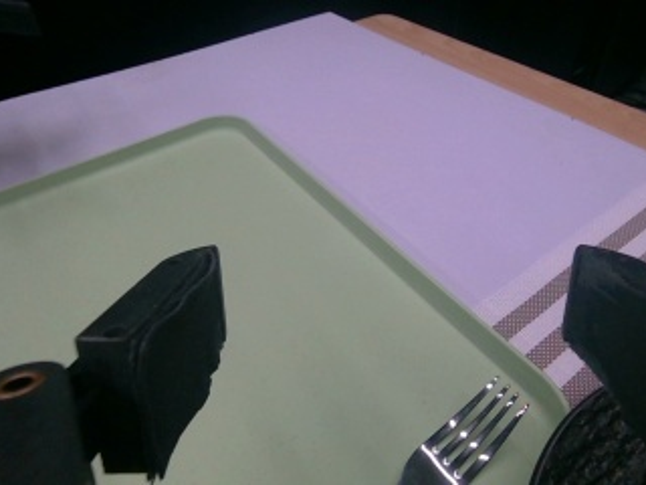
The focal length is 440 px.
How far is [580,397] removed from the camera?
0.670 ft

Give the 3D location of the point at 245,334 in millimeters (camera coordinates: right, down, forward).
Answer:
(-43, 51, 249)

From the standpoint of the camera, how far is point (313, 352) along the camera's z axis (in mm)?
237

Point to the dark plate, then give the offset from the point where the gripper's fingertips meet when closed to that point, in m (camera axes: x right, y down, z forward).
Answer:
(594, 449), offset (0.092, 0.076, 0.055)

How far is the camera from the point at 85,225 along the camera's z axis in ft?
1.09

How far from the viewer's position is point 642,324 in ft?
0.23

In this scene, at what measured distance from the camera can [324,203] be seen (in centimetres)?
31.9

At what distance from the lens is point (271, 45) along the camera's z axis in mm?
567

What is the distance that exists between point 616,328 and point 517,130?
1.136ft

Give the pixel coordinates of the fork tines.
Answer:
(467,429)

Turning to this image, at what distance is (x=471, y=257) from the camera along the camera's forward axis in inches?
10.91

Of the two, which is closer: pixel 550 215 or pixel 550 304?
pixel 550 304

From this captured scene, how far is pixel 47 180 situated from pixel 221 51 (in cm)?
29.0

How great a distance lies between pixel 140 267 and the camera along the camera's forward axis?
0.968 ft

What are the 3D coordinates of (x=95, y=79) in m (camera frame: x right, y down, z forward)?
(-0.263, -0.189, 0.527)

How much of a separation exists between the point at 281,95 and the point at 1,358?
0.33 metres

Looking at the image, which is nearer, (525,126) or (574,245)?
(574,245)

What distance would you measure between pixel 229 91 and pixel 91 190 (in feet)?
0.61

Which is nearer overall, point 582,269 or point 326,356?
point 582,269
